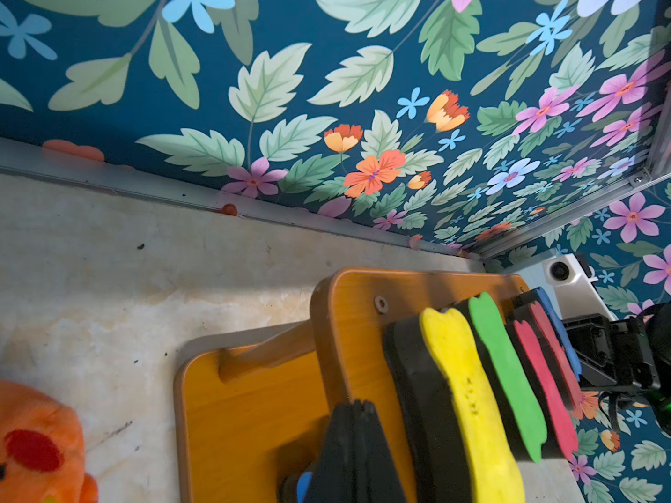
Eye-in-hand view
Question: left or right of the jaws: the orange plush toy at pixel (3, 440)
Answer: Going by the photo, left.

